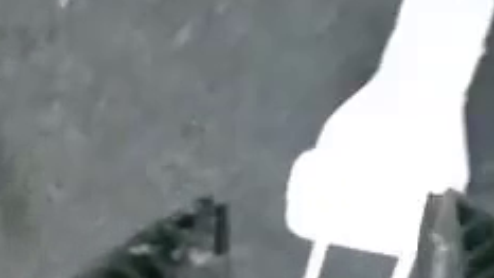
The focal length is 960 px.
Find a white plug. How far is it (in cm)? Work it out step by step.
Location: (389, 151)
Opposite edges: (342, 104), (468, 179)
Size in the image = √((468 - 342)² + (179 - 104)²) = 147 px
Actual size ≈ 2.1 cm
Distance = focal length · actual size / size in the image = 960 · 2.1 / 147 = 13.7 cm
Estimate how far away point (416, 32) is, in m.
0.121
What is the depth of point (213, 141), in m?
0.137
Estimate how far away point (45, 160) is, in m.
0.144
